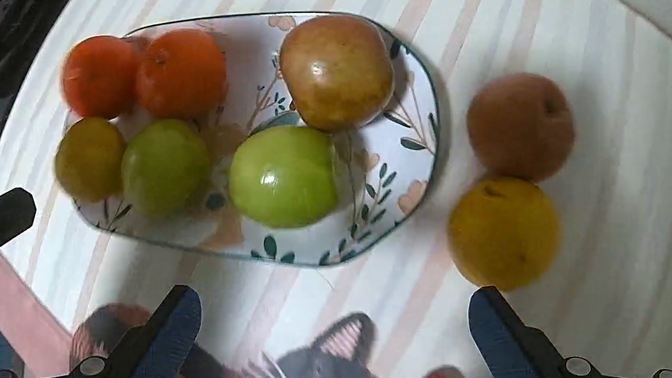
1. Suppose the brown fruit @ [520, 128] gets towed away from the brownish-green fruit @ [336, 73]. Which side of the brown fruit @ [520, 128] is at the back, right or left?
Left.
2. A person faces the camera. To push the brownish-green fruit @ [336, 73] toward the yellow fruit @ [505, 232], which way should they slide it, their right or left?
Left.
3. Sorting detections by x ascending, would the yellow fruit @ [505, 232] come after or before an object sitting exactly at the image centre?
After.
